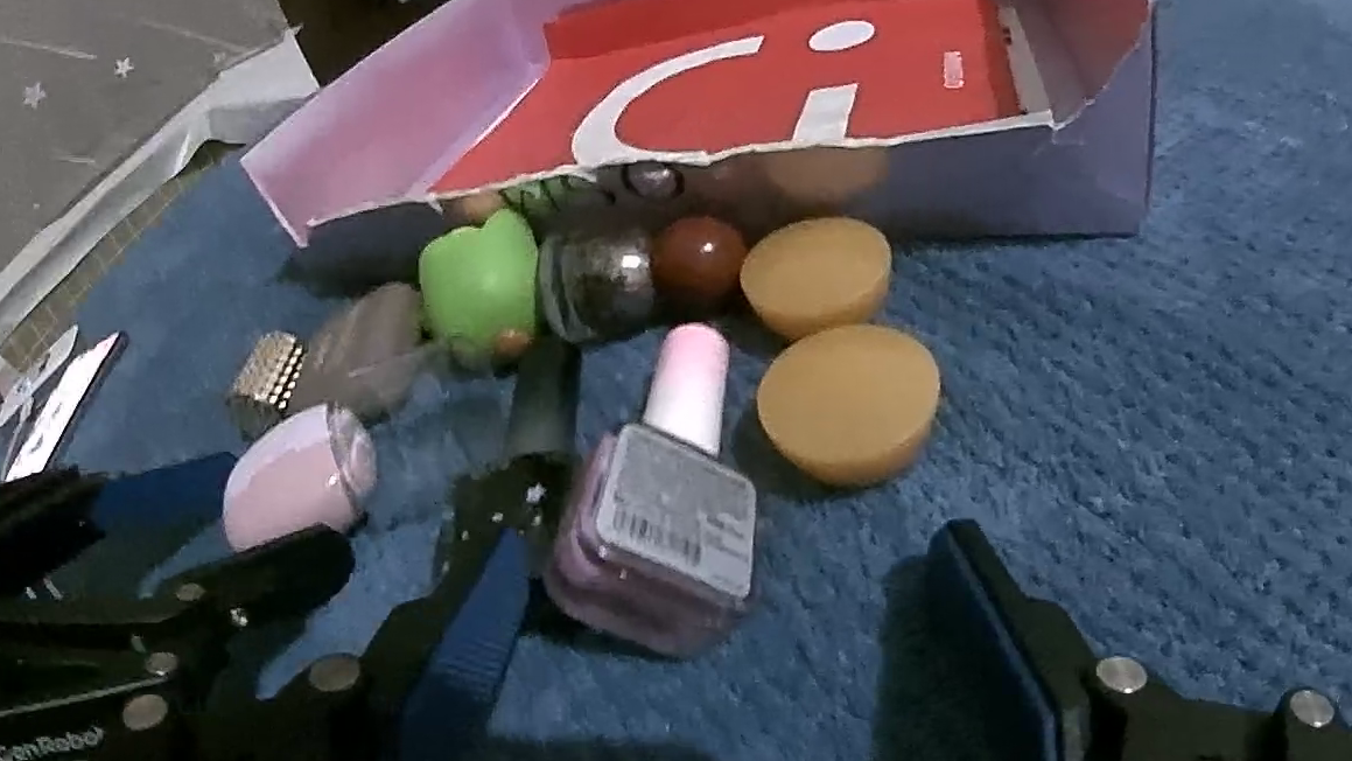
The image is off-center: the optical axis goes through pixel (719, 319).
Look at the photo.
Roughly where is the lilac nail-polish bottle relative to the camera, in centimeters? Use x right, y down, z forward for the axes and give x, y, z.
[-1.1, 3.3, 11.2]
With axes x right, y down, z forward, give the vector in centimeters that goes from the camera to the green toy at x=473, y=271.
[-7.0, -2.1, 19.2]
